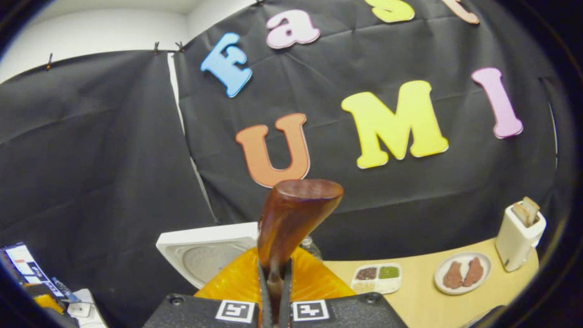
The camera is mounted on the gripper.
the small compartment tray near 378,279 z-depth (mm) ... 514
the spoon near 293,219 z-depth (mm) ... 83
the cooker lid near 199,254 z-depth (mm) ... 313
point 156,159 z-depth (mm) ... 798
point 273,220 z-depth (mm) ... 86
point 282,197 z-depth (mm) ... 80
